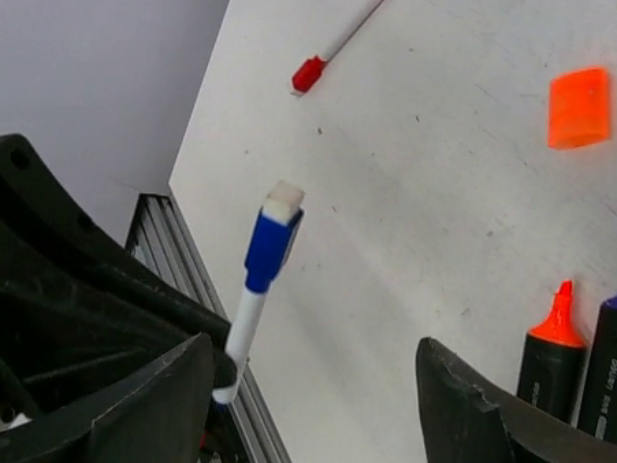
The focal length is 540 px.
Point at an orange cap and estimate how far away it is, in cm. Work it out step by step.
Location: (580, 92)
Edge pixels: (579, 70), (579, 145)
Apparent size = 145 - 70 = 75 px
True size ≈ 3.3 cm
Depth = focal length × true size / apparent size = 540 × 3.3 / 75 = 23.8 cm
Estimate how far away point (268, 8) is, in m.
0.49
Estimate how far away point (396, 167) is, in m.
0.35
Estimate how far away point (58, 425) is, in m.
0.08
